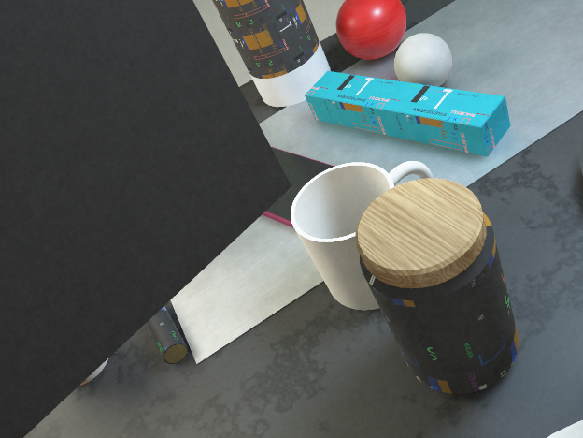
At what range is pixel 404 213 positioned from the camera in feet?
1.130

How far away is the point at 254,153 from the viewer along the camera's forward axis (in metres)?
0.347

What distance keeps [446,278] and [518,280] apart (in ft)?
0.488

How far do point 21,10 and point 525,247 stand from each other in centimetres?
36.6

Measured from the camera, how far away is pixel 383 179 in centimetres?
45.2

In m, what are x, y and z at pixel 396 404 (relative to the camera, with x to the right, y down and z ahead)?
(0.071, 0.125, 0.411)

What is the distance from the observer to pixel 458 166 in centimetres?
53.9

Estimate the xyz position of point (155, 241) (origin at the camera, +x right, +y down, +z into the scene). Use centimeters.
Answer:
(-7.2, 1.2, 32.7)

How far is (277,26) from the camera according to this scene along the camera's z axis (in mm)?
644

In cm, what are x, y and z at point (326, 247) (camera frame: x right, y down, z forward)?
(2.4, 2.0, 42.5)

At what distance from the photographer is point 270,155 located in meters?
0.355

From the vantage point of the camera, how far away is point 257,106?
73.9 cm

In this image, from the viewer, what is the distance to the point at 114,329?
0.330 meters

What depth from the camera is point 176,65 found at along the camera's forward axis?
0.980 feet

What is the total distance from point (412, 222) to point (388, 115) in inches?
10.33
